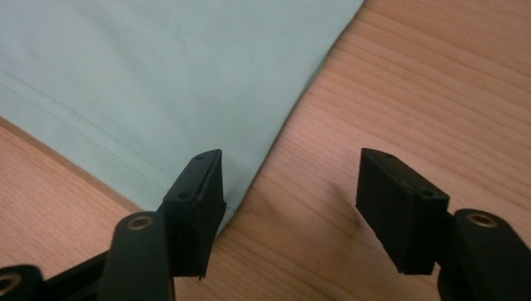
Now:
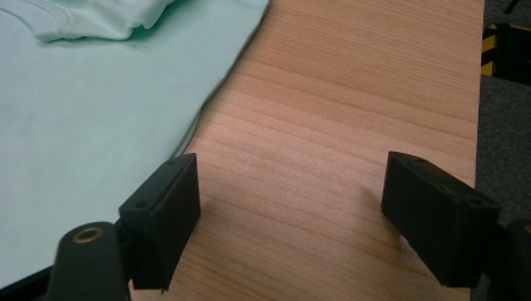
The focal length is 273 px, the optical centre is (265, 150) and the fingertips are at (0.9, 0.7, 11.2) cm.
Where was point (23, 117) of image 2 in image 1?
[172, 26]
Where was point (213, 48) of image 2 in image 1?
out of view
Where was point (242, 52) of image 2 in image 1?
[365, 1]
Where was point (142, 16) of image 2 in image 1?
out of view
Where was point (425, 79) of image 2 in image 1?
out of view
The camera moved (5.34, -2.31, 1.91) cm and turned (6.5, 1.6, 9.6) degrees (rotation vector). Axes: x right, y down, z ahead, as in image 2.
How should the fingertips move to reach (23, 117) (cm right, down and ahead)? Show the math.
Same point in image 1: (172, 26)
Lens distortion: small
With the camera's turn undone = (172, 26) rotated by (-6.5, -1.6, -9.6) degrees = (151, 77)
Shift in x = 151 - 23 = 128 px
Pixels from centre = 151 - 265 = -114 px
Depth = (focal length × move right - pixels from centre × move ahead) / shift = (273 × 5.34 - (-114) × 1.91) / 128 = (1457.82 - (-217.74)) / 128 = 1675.56 / 128 = 13.1 cm
Right of the camera = (x - centre x) × depth / focal length = (23 - 265) × 13.1 / 273 = -11.6 cm
Down from the camera = (y - centre y) × depth / focal length = (117 - 150) × 13.1 / 273 = -1.6 cm
Offset = (right, down, depth) - fingertips = (-11.6, -1.6, 13.1) - (0.9, 0.7, 11.2) = (-12.5, -2.3, 1.9) cm
Would the fingertips close on that exact spot? no
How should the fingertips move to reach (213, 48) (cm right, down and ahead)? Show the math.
Same point in image 1: out of view, so can't triangulate
Estimated depth ≈ 15.0 cm
Right of the camera = (x - centre x) × depth / focal length = (213 - 265) × 15.0 / 273 = -2.9 cm
Down from the camera = (y - centre y) × depth / focal length = (48 - 150) × 15.0 / 273 = -5.6 cm
Offset = (right, down, depth) - fingertips = (-2.9, -5.6, 15.0) - (0.9, 0.7, 11.2) = (-3.8, -6.3, 3.8) cm
Would the fingertips close on that exact spot? no
